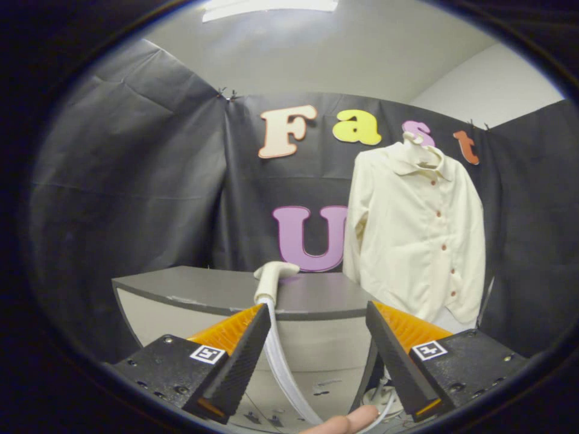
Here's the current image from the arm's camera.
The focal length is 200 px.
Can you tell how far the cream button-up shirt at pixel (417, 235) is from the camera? about 40.0 centimetres
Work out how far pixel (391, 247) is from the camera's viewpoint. about 40.1 centimetres
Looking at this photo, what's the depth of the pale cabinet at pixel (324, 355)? about 23.4 centimetres
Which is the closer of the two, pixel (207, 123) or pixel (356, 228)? pixel (356, 228)
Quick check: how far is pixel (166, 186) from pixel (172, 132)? about 26.6 centimetres
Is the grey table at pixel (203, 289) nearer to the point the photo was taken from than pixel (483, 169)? yes
